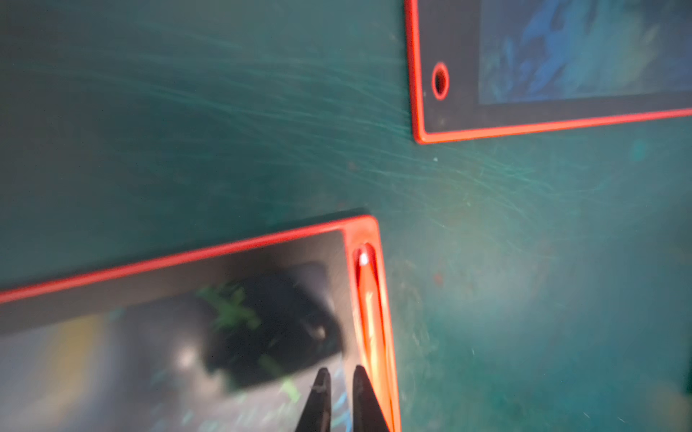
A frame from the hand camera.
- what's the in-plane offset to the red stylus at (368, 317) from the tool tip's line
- right by 0.012 meters / up by 0.006 meters
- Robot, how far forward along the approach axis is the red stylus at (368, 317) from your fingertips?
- about 0.019 meters
